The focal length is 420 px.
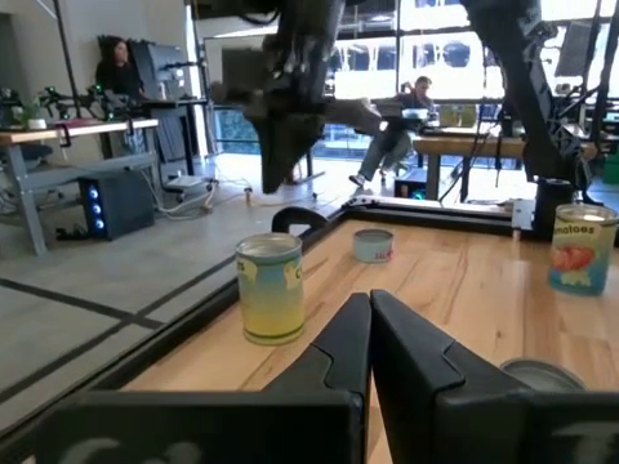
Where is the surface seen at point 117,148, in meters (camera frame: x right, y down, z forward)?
(-1.692, -0.737, 3.783)

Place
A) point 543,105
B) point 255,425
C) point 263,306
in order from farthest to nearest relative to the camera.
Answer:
point 543,105 > point 263,306 > point 255,425

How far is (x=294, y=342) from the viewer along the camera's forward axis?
1.421ft

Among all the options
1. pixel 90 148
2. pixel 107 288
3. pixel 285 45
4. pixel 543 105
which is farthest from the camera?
pixel 90 148

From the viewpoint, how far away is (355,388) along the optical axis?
5.9 cm

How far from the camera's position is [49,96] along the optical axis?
126.61 inches

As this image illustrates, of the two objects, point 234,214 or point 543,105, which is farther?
point 234,214

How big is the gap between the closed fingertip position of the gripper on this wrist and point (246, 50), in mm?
301

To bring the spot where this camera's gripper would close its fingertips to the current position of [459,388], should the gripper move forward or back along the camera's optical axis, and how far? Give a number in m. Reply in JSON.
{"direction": "back", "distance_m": 0.051}

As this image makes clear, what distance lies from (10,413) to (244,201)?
2912 millimetres

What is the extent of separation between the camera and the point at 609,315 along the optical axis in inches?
17.77

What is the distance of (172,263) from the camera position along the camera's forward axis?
2819 millimetres

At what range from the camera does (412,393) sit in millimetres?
68

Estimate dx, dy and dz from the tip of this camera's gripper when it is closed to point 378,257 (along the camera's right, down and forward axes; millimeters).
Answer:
(88, 17, 510)

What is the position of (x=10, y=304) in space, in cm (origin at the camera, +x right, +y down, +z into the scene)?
(-163.9, 40.1, 235.4)

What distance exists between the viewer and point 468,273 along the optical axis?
1.869 ft

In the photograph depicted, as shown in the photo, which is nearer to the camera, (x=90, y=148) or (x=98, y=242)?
(x=98, y=242)

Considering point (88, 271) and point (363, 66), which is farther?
point (363, 66)

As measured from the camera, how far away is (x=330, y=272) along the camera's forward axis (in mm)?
594

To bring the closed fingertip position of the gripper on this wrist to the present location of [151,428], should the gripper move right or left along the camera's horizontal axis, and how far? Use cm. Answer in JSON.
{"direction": "left", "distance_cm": 2.9}

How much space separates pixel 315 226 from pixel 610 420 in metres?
0.697

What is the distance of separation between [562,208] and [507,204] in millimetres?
307

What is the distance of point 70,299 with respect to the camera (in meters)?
2.377

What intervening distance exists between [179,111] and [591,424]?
4603 millimetres

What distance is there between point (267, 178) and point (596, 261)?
0.401m

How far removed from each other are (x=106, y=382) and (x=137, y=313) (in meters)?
1.988

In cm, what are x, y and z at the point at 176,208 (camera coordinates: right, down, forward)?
(-121.4, -21.7, 388.6)
